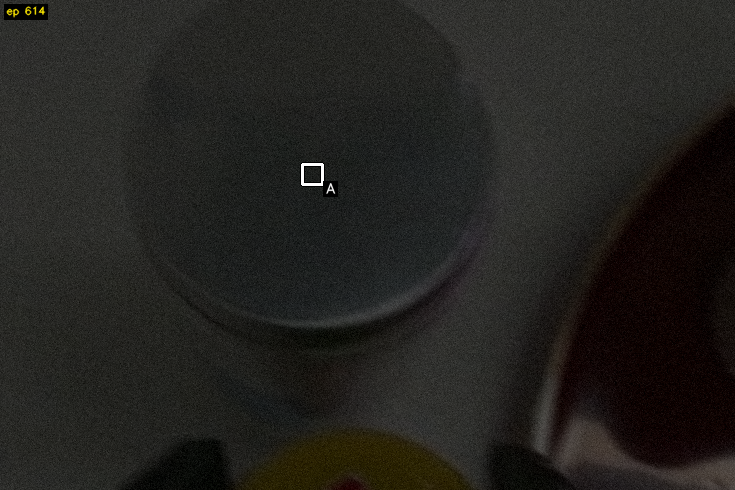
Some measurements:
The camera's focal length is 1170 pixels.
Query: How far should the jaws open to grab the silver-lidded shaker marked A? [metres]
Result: 0.06
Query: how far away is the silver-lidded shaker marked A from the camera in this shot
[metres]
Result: 0.18
